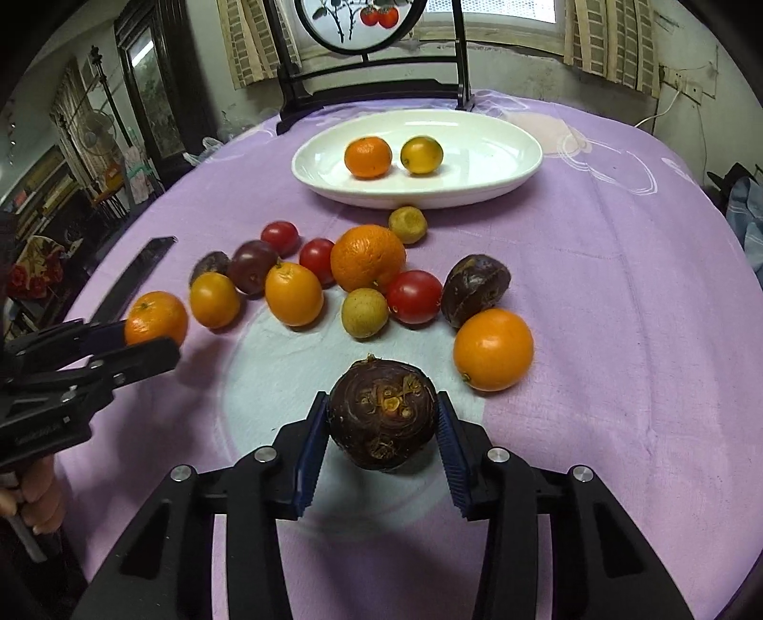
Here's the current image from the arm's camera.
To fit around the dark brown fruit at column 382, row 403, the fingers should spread 4 centimeters.
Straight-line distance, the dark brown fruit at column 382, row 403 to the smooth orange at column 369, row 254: 8 centimeters.
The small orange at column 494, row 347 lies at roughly 12 centimeters from the camera.
